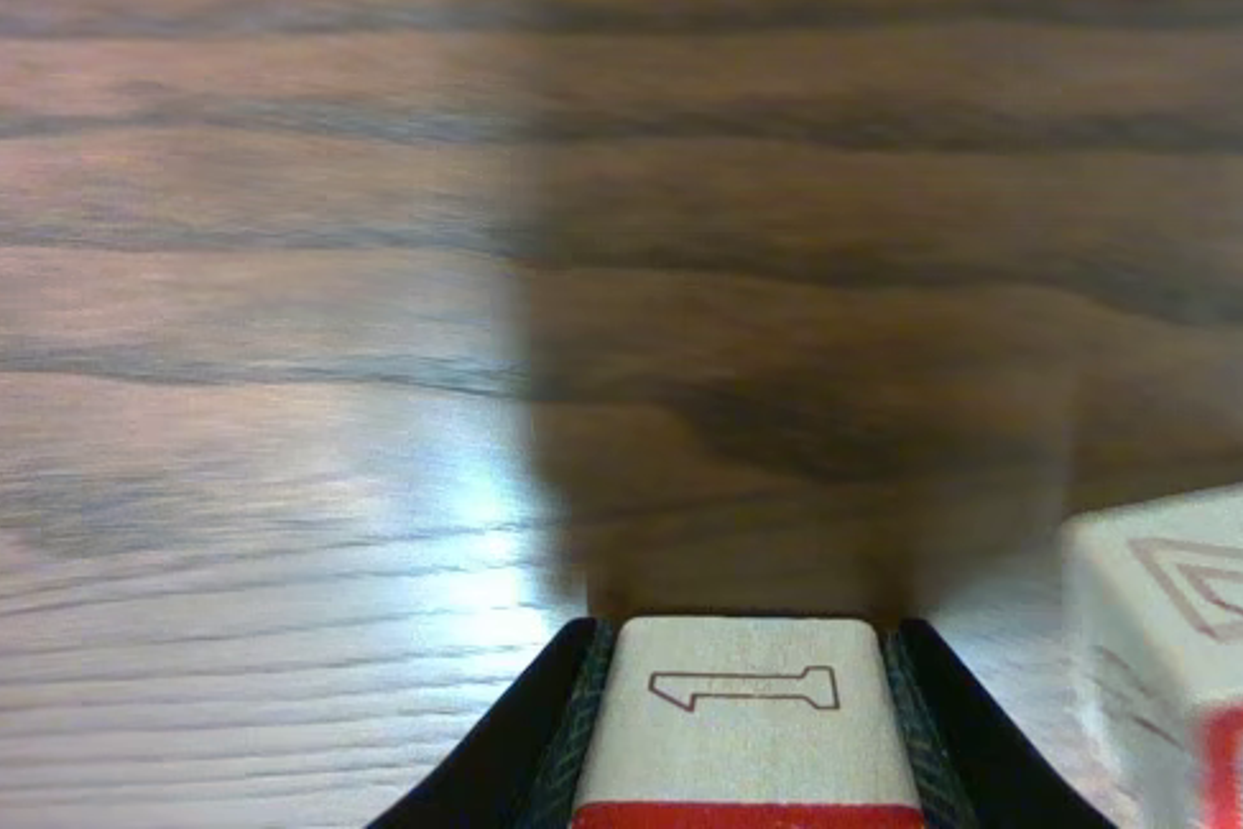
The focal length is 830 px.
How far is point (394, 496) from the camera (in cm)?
9.3
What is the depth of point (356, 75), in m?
0.08
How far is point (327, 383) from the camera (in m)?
0.09
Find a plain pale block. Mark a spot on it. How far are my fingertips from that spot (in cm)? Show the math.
Where the fingertips would meet: at (733, 663), depth ≈ 9.5 cm
Plain pale block: at (744, 730), depth ≈ 7.5 cm
Ahead = object depth - fingertip depth = 7.5 - 9.5 = -2.0 cm
Right of the fingertips ≈ 0.1 cm
Down from the fingertips ≈ -0.1 cm
Distance = sqrt(ahead^2 + right^2 + down^2) = sqrt((-2.0)^2 + 0.1^2 + (-0.1)^2) = 2.0 cm
